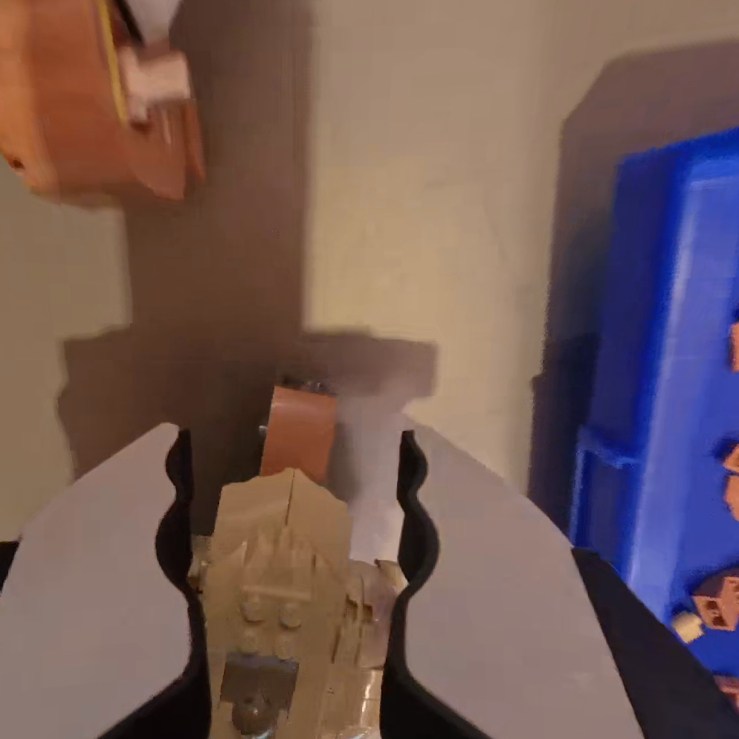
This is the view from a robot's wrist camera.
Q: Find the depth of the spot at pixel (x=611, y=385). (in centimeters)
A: 15 centimeters
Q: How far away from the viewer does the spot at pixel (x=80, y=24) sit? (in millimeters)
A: 86 millimeters
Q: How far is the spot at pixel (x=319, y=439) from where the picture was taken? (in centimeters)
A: 14 centimeters
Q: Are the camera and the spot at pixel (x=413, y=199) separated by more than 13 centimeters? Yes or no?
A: yes
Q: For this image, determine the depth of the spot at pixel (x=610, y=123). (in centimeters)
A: 17 centimeters
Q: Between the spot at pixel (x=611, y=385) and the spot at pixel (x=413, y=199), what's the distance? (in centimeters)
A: 7 centimeters
